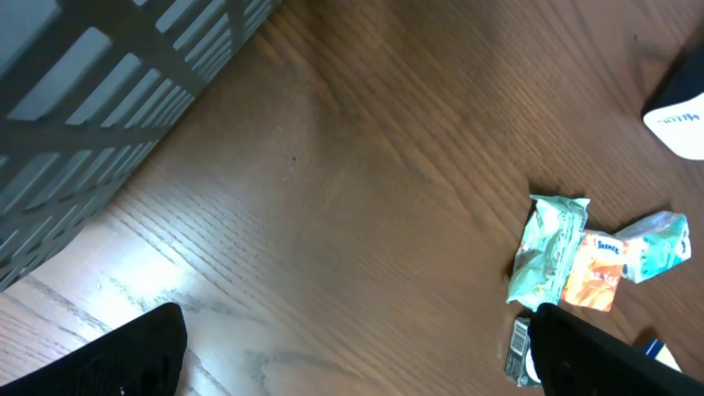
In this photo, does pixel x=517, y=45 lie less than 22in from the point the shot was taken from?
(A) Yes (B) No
A
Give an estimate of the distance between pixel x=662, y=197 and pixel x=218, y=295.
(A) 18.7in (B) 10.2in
A
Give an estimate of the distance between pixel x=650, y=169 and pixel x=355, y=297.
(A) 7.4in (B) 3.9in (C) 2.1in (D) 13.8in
D
